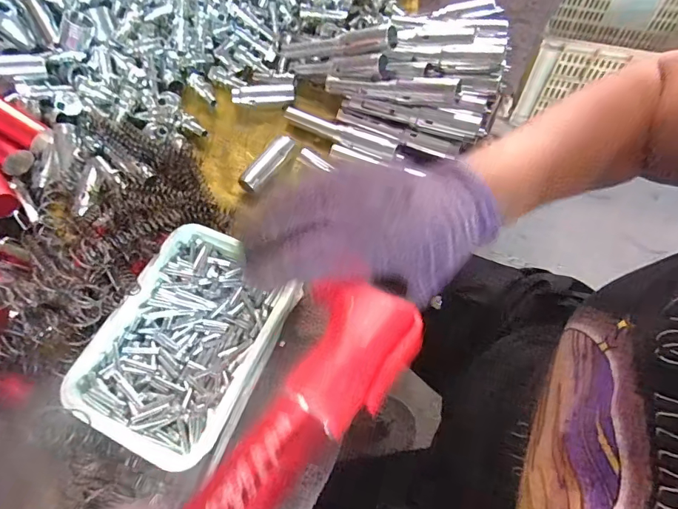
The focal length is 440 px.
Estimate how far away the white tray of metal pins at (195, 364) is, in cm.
35.8
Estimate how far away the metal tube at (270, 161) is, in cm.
45.9
